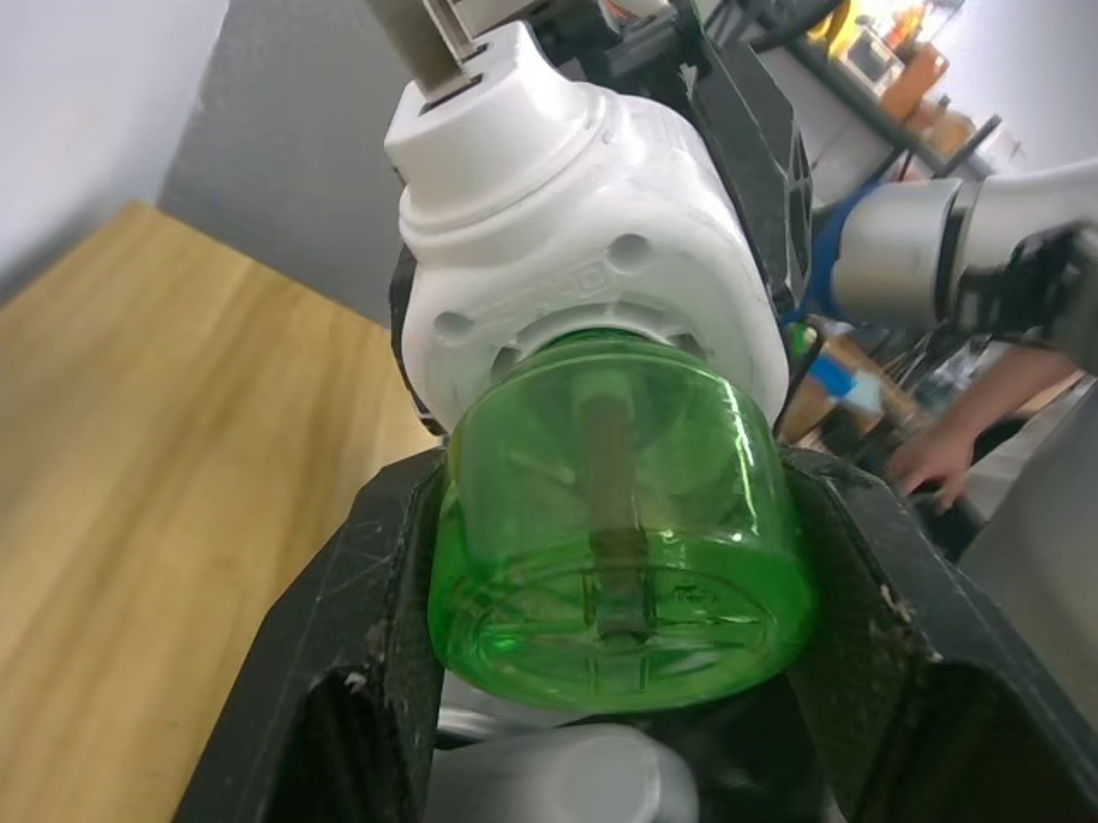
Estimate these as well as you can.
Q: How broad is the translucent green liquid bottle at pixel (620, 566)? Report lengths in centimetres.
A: Roughly 3.8cm.
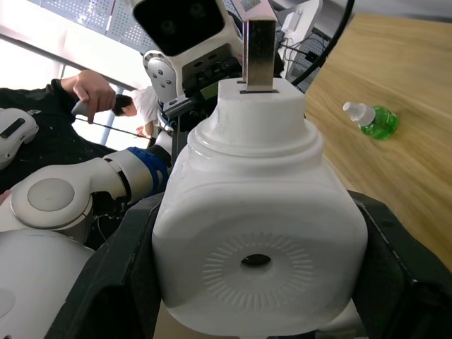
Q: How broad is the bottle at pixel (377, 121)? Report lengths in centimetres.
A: Roughly 4.2cm.
